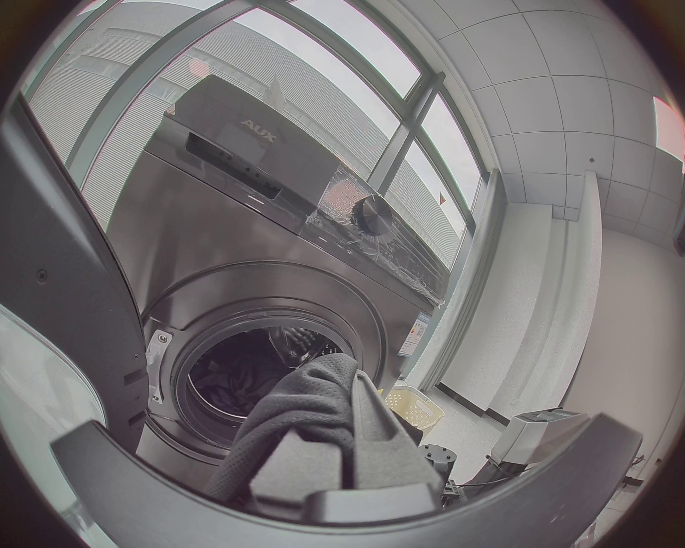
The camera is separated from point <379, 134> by 112 cm.
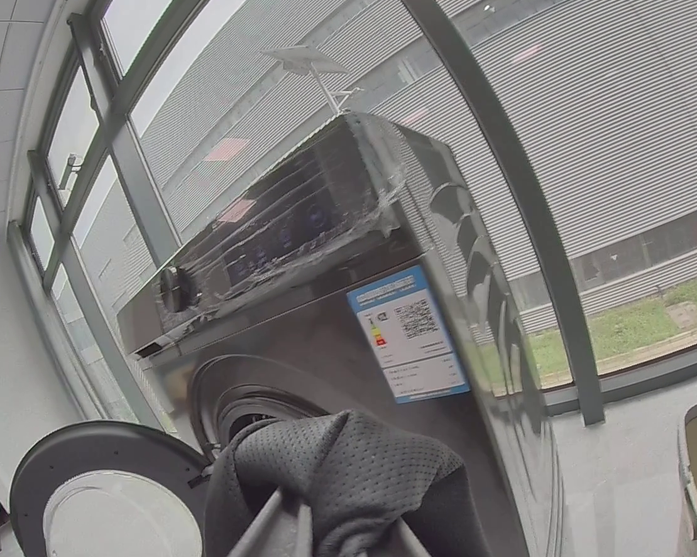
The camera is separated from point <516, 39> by 72 cm.
